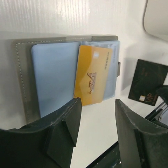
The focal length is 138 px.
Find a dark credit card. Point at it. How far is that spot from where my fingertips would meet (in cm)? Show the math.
Where the fingertips would meet: pixel (97, 100), depth ≈ 15.0 cm
Dark credit card: pixel (148, 82), depth ≈ 24.1 cm
Ahead = object depth - fingertip depth = 24.1 - 15.0 = 9.1 cm
Right of the fingertips ≈ 8.7 cm
Down from the fingertips ≈ -2.2 cm
Total distance = √(ahead² + right² + down²) = √(9.1² + 8.7² + (-2.2)²) = 12.8 cm
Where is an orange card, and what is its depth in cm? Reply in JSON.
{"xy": [91, 75], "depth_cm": 19.0}
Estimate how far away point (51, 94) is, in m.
0.162
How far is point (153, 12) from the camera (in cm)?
24.4
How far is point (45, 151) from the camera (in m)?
0.060
